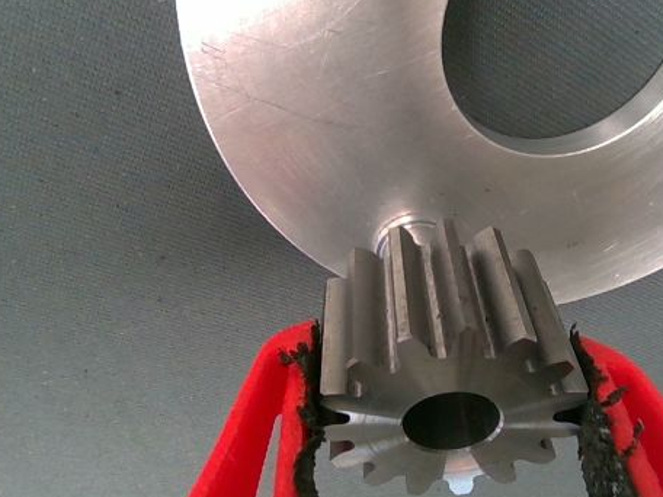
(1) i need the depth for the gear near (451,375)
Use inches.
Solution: 3.1 inches.
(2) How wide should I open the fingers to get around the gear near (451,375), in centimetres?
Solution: My estimate is 3.6 centimetres.
